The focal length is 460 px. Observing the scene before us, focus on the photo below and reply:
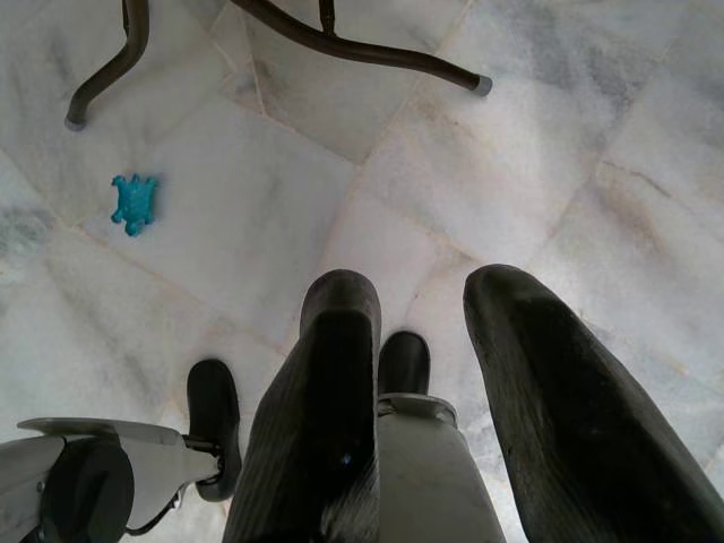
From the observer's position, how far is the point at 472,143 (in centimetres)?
64.7

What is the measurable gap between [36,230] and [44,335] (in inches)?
6.39

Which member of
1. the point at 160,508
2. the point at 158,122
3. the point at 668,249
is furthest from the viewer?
the point at 158,122

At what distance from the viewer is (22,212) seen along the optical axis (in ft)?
2.319

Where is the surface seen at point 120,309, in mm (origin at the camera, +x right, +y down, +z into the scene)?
(-361, 61, 678)

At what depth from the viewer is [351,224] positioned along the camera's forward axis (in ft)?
2.145

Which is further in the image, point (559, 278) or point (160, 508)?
point (559, 278)

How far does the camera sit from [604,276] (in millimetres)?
626

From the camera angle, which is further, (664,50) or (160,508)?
(664,50)

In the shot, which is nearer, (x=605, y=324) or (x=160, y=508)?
(x=160, y=508)

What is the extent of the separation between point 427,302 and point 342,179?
0.700 feet

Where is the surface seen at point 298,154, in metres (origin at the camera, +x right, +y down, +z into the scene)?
(-0.095, -0.166, 0.668)

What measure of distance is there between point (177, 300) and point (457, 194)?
0.434 m

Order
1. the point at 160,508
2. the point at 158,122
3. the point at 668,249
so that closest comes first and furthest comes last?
1. the point at 160,508
2. the point at 668,249
3. the point at 158,122

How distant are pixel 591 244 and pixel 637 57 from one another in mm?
272

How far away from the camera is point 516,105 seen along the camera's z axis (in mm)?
645

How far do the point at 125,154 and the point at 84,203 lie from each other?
9.7 centimetres

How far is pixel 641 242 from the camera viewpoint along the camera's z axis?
2.045 ft

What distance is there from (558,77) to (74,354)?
81.6cm

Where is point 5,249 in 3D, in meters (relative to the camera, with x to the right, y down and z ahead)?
(-0.556, -0.029, 0.707)

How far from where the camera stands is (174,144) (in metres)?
0.686

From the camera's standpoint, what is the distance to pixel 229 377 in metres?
0.651

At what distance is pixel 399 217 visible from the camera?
25.53 inches
